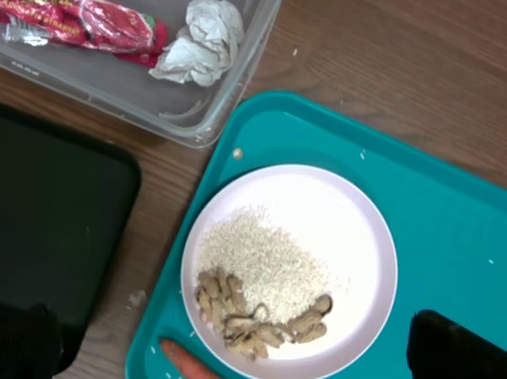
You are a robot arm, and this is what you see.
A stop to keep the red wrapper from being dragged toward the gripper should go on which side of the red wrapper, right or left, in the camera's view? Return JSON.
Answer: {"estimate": "right"}
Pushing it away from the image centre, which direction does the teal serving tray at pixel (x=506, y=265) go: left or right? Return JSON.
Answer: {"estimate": "right"}
